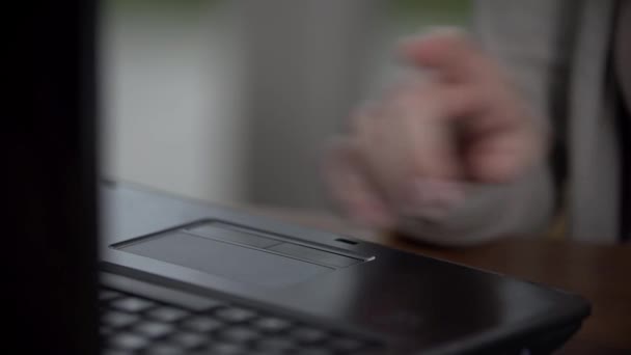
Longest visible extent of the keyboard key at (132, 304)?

0.7 inches

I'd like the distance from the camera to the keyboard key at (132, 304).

21.7 inches

